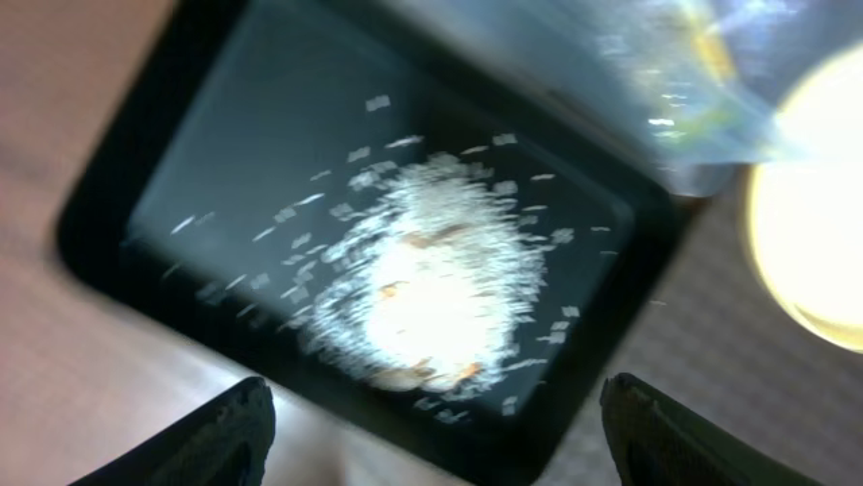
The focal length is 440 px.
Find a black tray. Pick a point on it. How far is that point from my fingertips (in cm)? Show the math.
Where the fingertips would meet: at (430, 399), depth ~ 9.5 cm
Black tray: at (244, 116), depth ~ 23.7 cm
Forward = object depth - fingertip depth = 23.7 - 9.5 = 14.2 cm
Right of the fingertips ~ -10.3 cm
Down from the fingertips ~ -10.3 cm
Straight-line distance = sqrt(forward**2 + right**2 + down**2) = sqrt(14.2**2 + (-10.3)**2 + (-10.3)**2) = 20.3 cm
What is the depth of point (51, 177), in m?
0.234
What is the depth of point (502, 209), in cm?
25.5
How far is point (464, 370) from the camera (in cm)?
26.1
